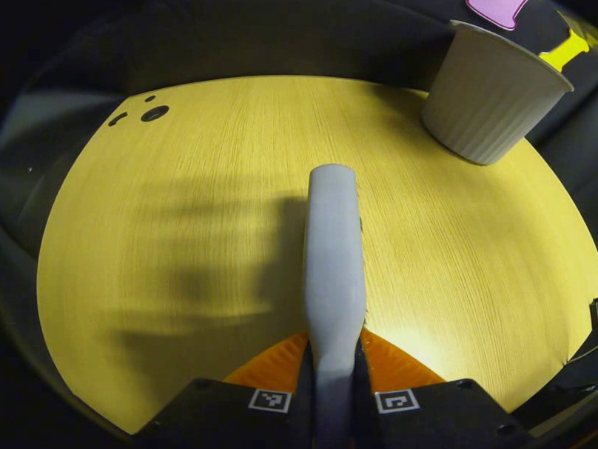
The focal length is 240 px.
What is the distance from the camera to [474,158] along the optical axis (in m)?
0.293

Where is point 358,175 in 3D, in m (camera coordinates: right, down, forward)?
(0.068, -0.064, 0.261)

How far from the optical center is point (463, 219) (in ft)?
0.799

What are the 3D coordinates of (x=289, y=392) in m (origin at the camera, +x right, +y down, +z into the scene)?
(-0.008, 0.082, 0.078)

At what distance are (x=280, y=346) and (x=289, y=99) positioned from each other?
0.369 metres

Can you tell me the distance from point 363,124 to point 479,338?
353mm

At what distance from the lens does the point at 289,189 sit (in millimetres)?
245

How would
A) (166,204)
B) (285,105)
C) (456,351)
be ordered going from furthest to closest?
1. (285,105)
2. (166,204)
3. (456,351)

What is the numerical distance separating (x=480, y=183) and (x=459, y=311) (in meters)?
0.230

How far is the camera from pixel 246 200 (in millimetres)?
235

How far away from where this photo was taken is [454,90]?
236 millimetres

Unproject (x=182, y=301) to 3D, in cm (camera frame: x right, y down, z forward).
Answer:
(-10.6, 7.6, 18.2)

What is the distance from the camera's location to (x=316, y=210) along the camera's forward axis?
0.476 feet

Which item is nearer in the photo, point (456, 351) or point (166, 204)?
point (456, 351)

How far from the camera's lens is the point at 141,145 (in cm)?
26.4

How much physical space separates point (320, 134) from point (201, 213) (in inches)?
7.35

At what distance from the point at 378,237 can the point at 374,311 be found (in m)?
0.083

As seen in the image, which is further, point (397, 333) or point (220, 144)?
point (220, 144)

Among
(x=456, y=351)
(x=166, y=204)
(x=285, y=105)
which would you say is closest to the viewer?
(x=456, y=351)

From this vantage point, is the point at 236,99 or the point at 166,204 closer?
the point at 166,204

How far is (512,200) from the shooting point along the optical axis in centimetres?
27.0

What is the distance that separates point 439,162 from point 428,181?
56 mm

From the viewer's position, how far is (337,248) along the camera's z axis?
12.9 cm
